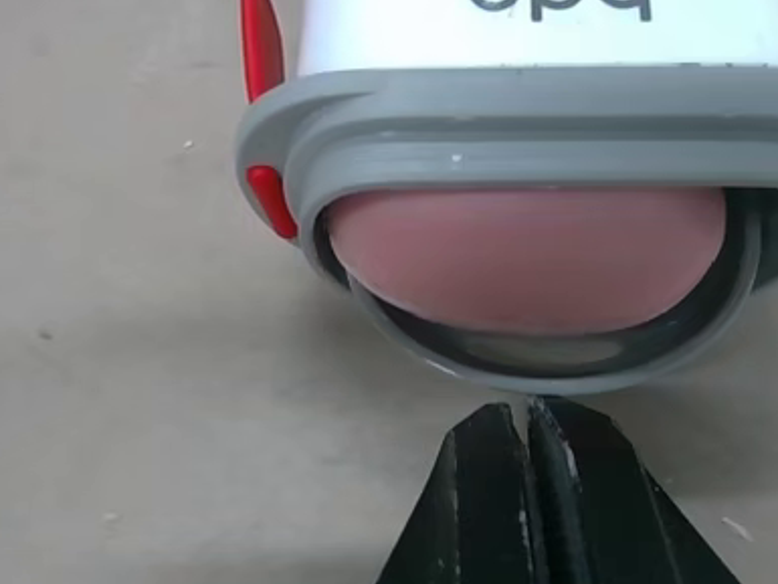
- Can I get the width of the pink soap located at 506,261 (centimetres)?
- 1.5 centimetres.
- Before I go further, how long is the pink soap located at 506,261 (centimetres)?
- 3.9 centimetres.
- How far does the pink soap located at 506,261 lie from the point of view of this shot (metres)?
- 0.082 metres.
